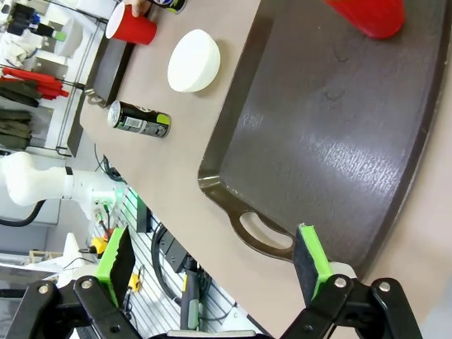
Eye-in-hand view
the can at (125, 116) size along longest axis (cm) = 12.2
the can at (125, 116) est. width (cm) = 4.8
